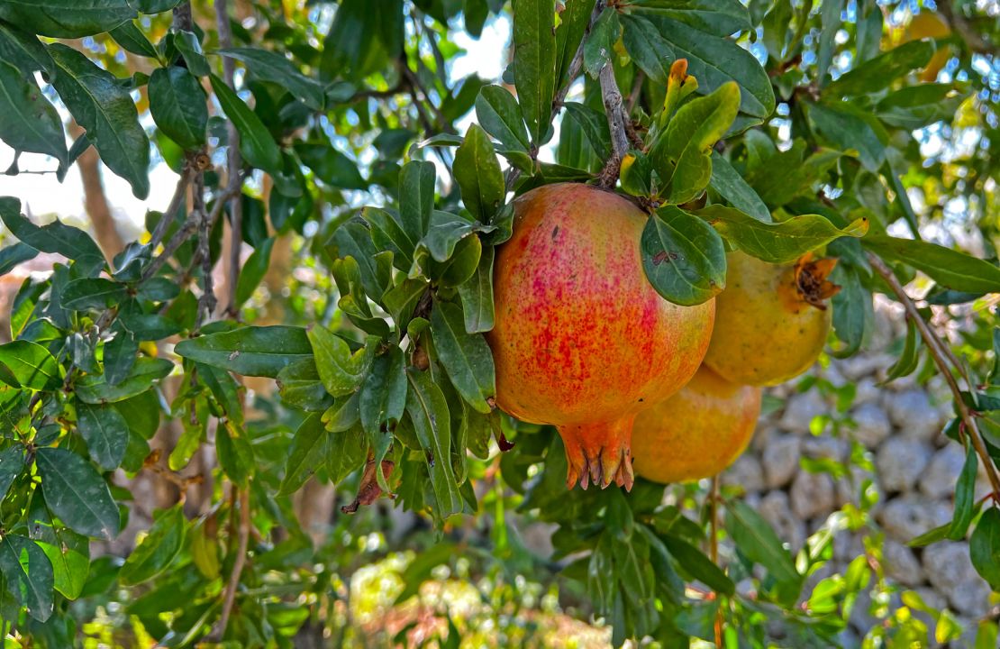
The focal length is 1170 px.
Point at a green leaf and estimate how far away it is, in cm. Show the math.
Pixel: (778, 233)
Edge pixels: (698, 213), (862, 235)
Span in the image = sqrt((862 - 698)^2 + (235 - 213)^2) = 165 px
Real span ≈ 5.5 cm
Distance from the camera = focal length * real span / span in the image = 1170 * 5.5 / 165 = 39.0 cm
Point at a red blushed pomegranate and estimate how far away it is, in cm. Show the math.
Pixel: (586, 328)
Edge pixels: (559, 184), (619, 484)
Span in the image = sqrt((619 - 559)^2 + (484 - 184)^2) = 306 px
Real span ≈ 10.3 cm
Distance from the camera = focal length * real span / span in the image = 1170 * 10.3 / 306 = 39.4 cm
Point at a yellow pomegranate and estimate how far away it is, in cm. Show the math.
Pixel: (770, 319)
Edge pixels: (727, 379), (812, 259)
Span in the image = sqrt((812 - 727)^2 + (379 - 259)^2) = 147 px
Real span ≈ 6.5 cm
Distance from the camera = focal length * real span / span in the image = 1170 * 6.5 / 147 = 51.7 cm
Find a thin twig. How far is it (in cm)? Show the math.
Pixel: (237, 565)
Edge pixels: (219, 639), (249, 493)
Span in the image = sqrt((249 - 219)^2 + (639 - 493)^2) = 149 px
Real span ≈ 8.3 cm
Distance from the camera = focal length * real span / span in the image = 1170 * 8.3 / 149 = 65.2 cm
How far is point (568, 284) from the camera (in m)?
0.386
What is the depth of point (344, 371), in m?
0.393
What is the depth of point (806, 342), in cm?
52.9
